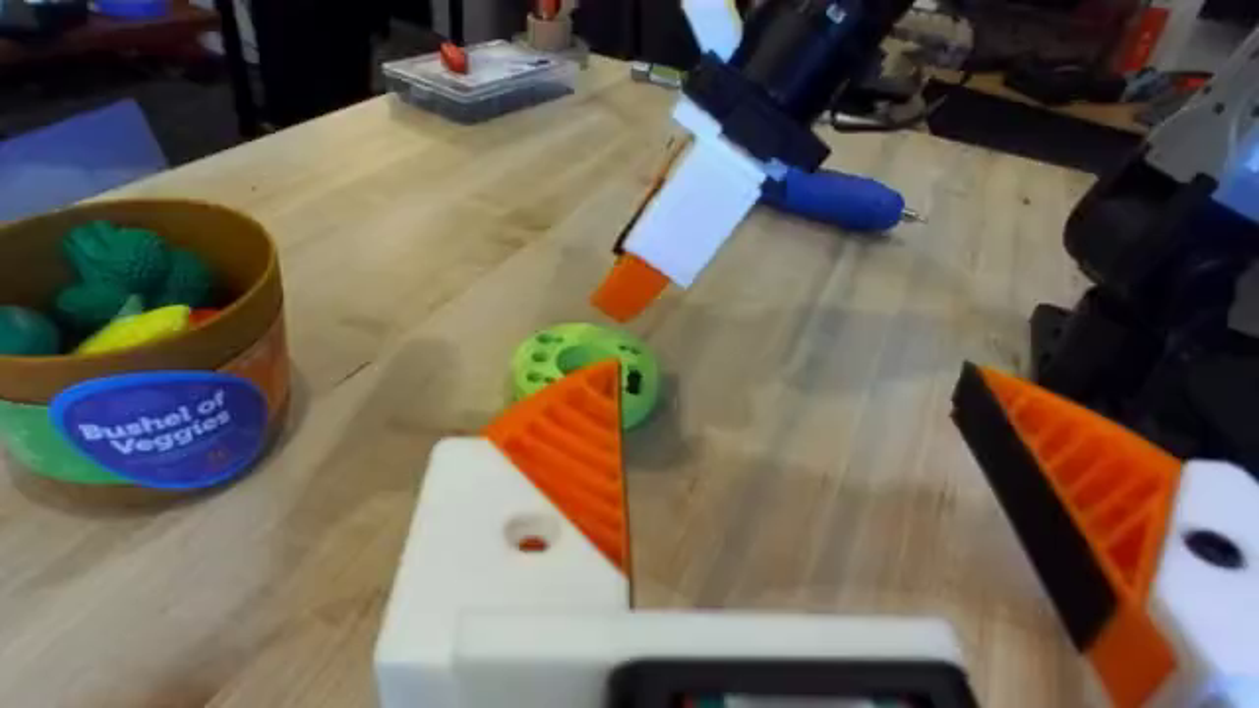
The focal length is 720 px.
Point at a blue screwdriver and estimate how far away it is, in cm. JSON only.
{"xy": [833, 197], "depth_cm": 63.4}
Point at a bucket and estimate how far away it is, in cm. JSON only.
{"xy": [150, 415], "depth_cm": 29.5}
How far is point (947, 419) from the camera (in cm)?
45.1
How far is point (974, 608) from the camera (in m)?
0.34
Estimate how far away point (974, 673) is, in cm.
31.2
